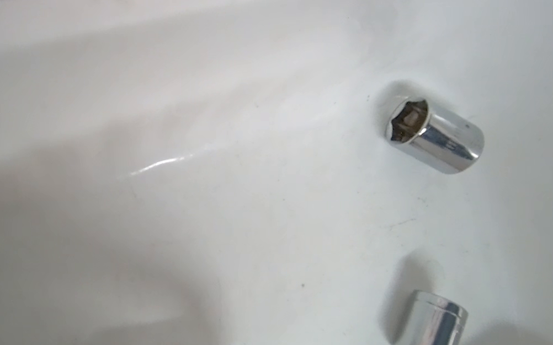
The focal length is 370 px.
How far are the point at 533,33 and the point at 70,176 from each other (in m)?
0.125

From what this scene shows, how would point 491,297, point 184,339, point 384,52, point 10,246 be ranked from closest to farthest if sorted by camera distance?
1. point 10,246
2. point 184,339
3. point 384,52
4. point 491,297

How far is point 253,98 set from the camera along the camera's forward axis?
10.9 centimetres

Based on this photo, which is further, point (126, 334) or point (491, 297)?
point (491, 297)

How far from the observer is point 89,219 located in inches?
3.57

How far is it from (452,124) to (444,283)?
5.4cm

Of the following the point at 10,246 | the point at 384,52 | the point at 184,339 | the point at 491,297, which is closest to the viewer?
the point at 10,246

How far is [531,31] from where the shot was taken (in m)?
0.115

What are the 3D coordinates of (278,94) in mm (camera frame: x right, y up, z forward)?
(-1, 21, 114)

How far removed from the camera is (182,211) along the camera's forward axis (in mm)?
104

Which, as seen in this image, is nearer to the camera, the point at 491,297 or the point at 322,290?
the point at 322,290

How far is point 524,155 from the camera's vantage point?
14.5cm

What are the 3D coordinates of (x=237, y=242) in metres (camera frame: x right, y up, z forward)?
(-0.013, -0.020, 0.112)

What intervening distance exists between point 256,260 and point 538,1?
3.53 inches

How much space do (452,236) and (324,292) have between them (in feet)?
0.187

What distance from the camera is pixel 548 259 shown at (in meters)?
0.150

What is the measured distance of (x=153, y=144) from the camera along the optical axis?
97mm

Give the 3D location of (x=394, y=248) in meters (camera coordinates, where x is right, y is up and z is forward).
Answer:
(0.039, -0.025, 0.141)

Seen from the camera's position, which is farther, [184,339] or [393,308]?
[393,308]

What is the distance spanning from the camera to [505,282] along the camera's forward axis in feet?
0.528

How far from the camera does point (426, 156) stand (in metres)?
0.137

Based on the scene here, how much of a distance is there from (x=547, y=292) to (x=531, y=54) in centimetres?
8.0

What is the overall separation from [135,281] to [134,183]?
0.026 metres
